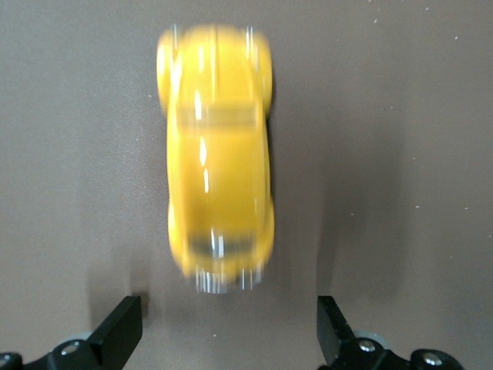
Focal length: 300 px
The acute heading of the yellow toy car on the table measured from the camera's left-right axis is 89 degrees.
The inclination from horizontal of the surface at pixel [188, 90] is 21 degrees.
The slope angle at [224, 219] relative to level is 6 degrees.
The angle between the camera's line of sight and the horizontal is 83 degrees.
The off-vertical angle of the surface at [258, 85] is 33 degrees.
